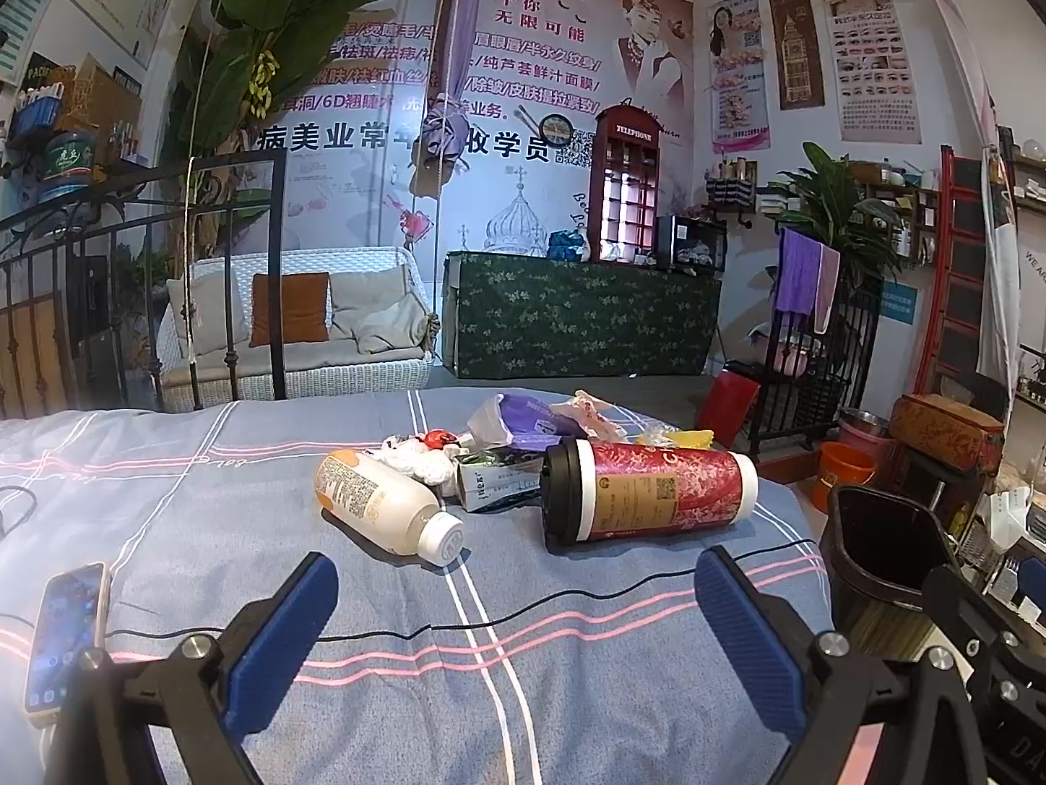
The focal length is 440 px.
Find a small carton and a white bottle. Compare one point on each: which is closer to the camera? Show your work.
Small carton: pixel (498, 483), depth ≈ 39.7 cm
White bottle: pixel (386, 504), depth ≈ 31.7 cm
Comparison: 31.7 < 39.7
Closer: white bottle
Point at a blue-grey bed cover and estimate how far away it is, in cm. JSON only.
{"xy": [443, 700], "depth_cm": 19.6}
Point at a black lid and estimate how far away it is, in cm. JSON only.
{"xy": [561, 494], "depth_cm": 32.0}
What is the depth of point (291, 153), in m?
2.08
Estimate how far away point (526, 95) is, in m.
2.39
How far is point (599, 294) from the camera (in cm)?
262.8
